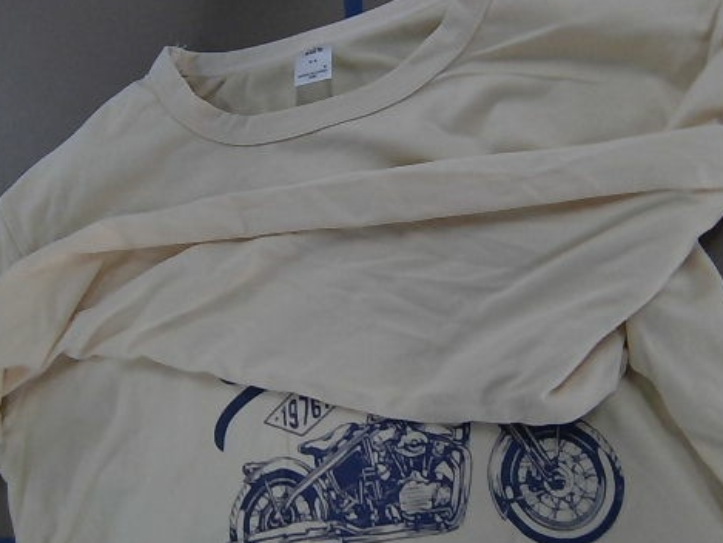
the spot at pixel <170, 10> camera depth	428 millimetres
viewer distance to the spot at pixel <79, 131>	415 millimetres
the spot at pixel <51, 451> or the spot at pixel <598, 298> farther away	the spot at pixel <51, 451>
